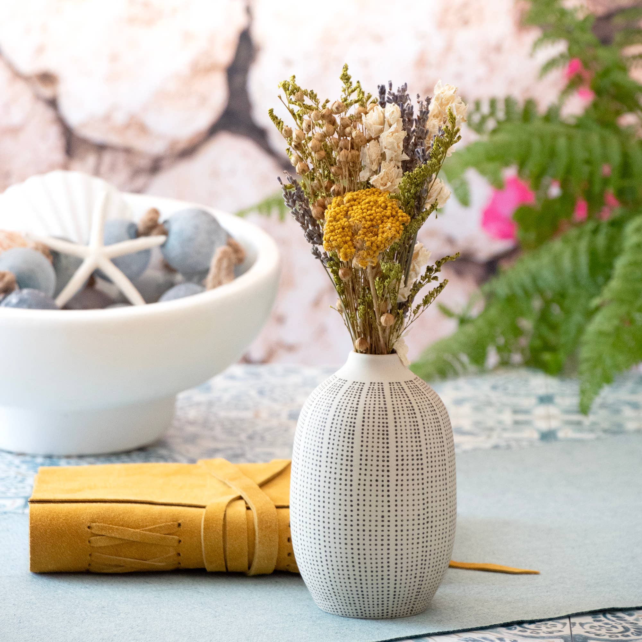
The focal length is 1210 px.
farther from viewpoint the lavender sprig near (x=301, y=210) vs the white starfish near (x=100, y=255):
white starfish
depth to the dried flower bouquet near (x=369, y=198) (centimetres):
56.2
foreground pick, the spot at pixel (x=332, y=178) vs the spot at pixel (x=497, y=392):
spot at pixel (x=332, y=178)
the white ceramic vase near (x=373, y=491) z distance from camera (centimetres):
57.7
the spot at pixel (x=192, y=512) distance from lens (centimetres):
63.5
